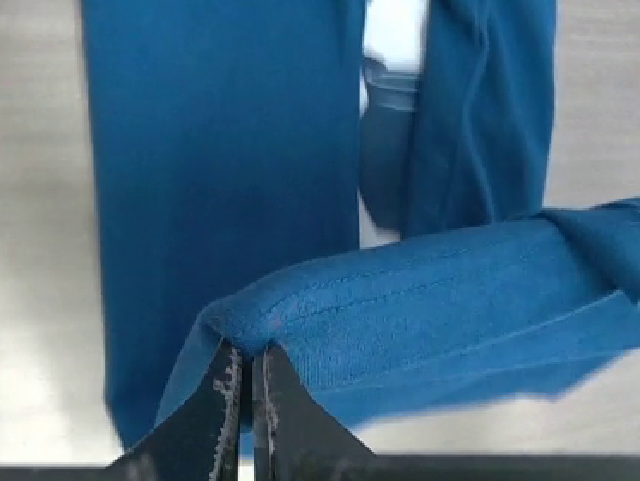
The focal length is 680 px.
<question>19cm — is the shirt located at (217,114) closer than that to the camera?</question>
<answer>No</answer>
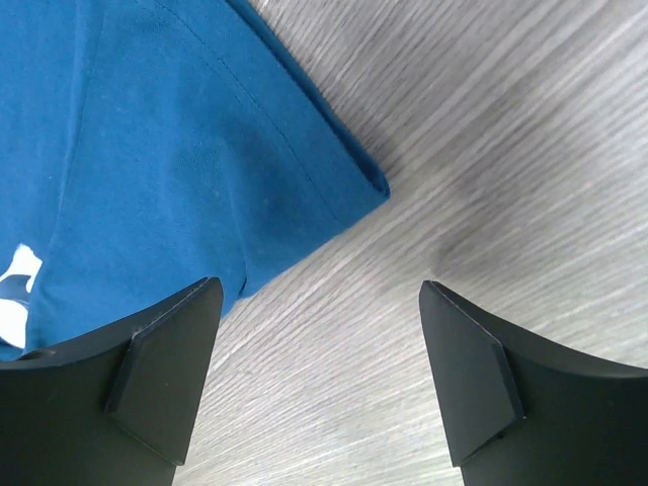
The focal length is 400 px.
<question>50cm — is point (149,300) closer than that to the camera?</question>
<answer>Yes</answer>
